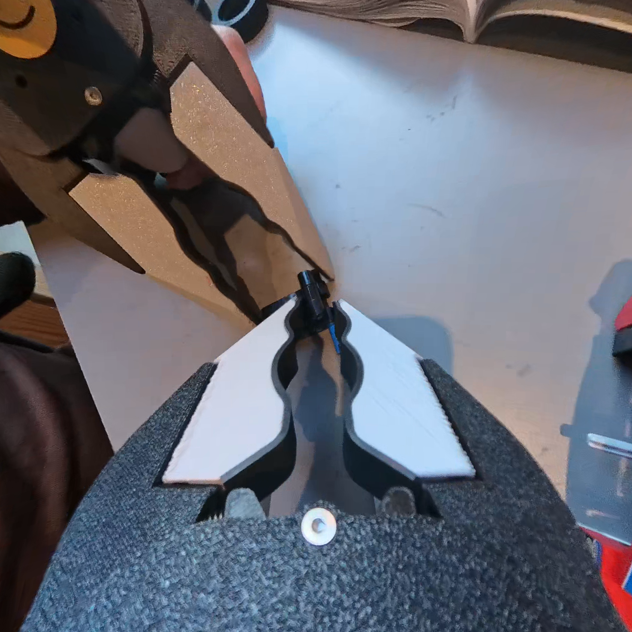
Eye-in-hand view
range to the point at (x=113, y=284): 231 mm
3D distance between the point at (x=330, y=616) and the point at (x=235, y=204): 211 mm
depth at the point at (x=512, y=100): 156 mm
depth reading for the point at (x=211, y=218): 213 mm
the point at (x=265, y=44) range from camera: 243 mm
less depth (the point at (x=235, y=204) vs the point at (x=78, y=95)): the point at (x=78, y=95)
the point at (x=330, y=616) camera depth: 39 mm
